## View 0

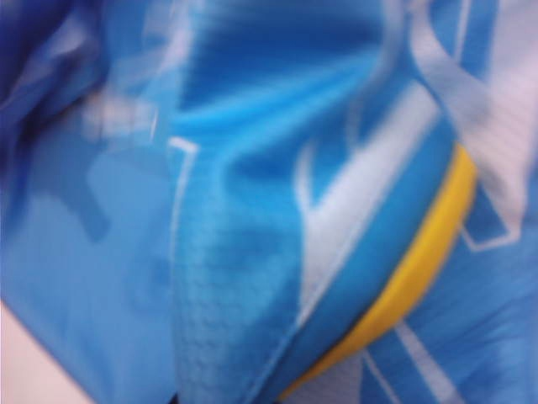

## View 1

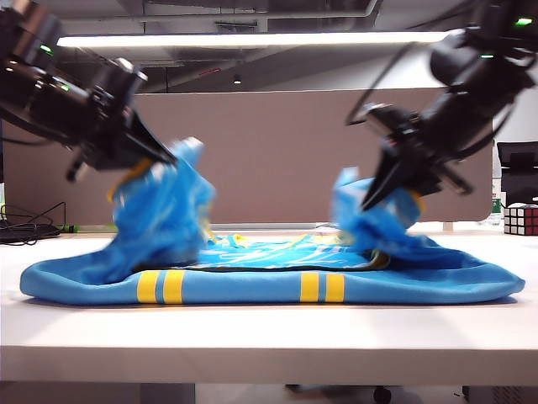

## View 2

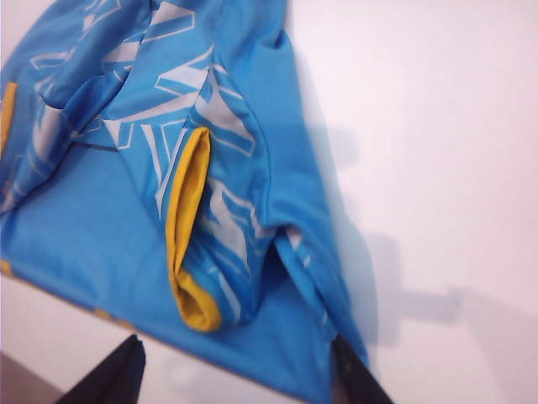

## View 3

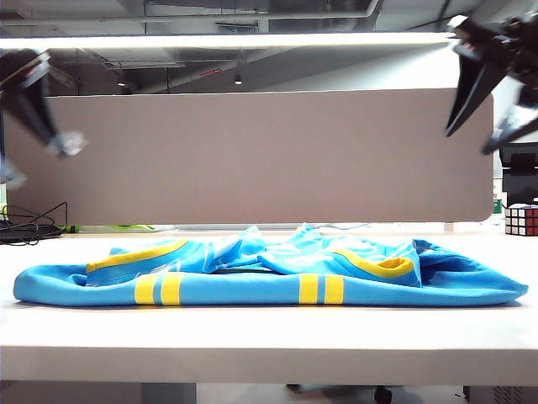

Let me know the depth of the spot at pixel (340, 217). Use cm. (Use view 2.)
24.9
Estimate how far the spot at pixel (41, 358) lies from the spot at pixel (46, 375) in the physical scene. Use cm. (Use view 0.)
1.2
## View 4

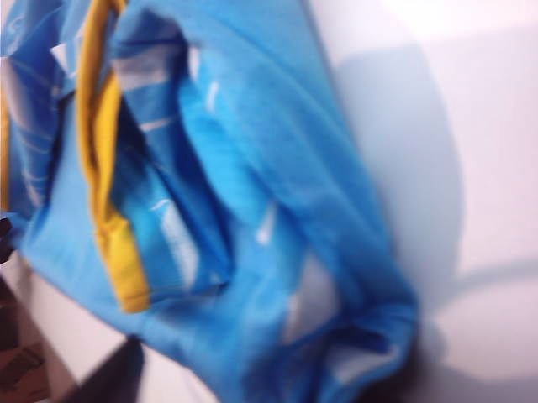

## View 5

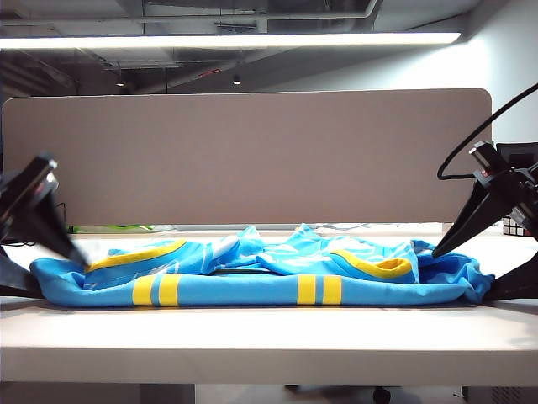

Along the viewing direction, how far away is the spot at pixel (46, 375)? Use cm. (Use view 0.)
25.1
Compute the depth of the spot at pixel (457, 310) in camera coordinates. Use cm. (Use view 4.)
8.2
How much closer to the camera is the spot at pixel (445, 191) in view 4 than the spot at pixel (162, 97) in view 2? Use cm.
22.2
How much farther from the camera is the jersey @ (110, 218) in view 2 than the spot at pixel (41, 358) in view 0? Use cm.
6.6
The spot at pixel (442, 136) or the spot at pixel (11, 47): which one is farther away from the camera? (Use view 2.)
spot at pixel (11, 47)
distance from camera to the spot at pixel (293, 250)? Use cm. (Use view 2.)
23.7
